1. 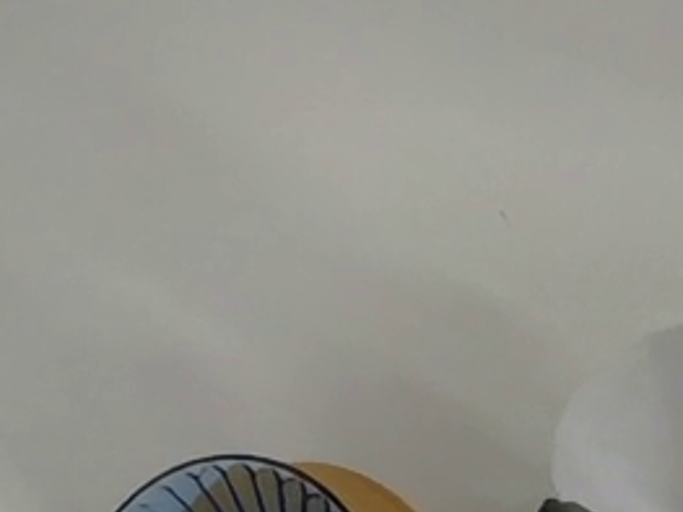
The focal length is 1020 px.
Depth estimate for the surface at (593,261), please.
Approximately 52.6 centimetres.
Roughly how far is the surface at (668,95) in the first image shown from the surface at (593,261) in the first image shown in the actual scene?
Approximately 9.7 centimetres.
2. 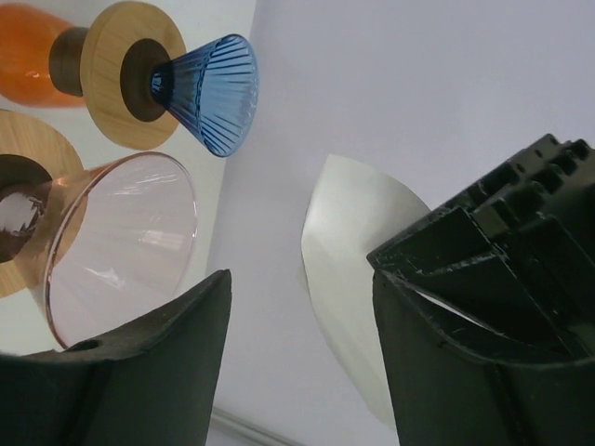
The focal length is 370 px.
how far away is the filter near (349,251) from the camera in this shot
Approximately 18.8 centimetres.
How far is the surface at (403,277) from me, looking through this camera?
Approximately 17.6 centimetres.
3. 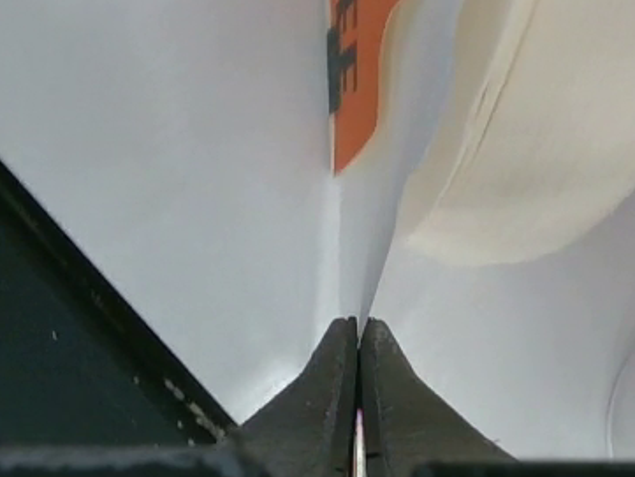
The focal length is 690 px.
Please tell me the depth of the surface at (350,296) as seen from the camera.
Approximately 21.1 centimetres.
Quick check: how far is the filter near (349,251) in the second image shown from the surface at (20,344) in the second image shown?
Approximately 44.7 centimetres.
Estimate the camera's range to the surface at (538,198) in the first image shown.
Approximately 54.5 centimetres.
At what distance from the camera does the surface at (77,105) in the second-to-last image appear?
Approximately 33.1 centimetres.
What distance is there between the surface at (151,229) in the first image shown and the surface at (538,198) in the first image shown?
Approximately 21.7 centimetres.
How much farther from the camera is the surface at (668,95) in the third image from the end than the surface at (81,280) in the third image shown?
35.6 centimetres.
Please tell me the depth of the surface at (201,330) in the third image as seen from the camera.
Approximately 20.3 centimetres.
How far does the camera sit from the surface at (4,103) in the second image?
Approximately 33.7 centimetres.
